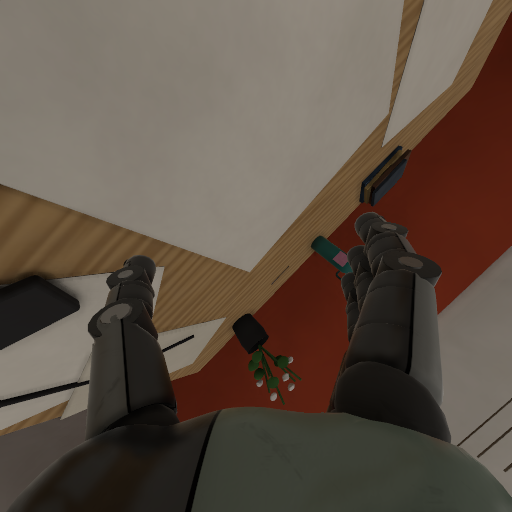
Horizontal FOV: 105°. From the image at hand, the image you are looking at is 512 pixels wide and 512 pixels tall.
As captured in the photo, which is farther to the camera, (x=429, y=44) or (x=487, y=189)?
(x=487, y=189)

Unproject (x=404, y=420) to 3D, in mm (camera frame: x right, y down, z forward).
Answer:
(25, 27, 32)

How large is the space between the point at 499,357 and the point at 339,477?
166.3 centimetres

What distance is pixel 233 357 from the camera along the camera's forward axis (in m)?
1.532

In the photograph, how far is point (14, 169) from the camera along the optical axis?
0.754 feet

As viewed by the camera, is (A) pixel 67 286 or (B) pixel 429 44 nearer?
(A) pixel 67 286

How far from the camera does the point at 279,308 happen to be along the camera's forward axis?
1495 millimetres

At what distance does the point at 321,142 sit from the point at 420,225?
1.166 m

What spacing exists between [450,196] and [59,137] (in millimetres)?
1817

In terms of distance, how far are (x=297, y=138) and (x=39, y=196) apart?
488 mm

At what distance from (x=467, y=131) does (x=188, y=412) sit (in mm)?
2893

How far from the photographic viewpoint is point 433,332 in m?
0.047

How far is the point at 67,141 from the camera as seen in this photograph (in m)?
0.242

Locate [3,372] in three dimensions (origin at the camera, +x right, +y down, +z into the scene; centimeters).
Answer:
(-49.9, 23.0, 38.3)

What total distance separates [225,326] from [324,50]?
97.6cm

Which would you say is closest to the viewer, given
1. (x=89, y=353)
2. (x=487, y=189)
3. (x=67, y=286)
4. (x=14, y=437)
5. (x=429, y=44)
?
(x=67, y=286)

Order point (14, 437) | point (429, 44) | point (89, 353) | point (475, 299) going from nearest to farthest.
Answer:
point (89, 353)
point (429, 44)
point (475, 299)
point (14, 437)

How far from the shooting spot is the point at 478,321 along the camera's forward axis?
1073mm

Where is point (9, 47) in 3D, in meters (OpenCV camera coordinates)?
(-0.231, -0.196, 0.182)

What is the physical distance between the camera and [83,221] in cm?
30.9

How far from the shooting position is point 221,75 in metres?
0.297

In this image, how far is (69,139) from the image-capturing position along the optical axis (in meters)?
0.242

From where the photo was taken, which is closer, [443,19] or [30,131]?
[30,131]
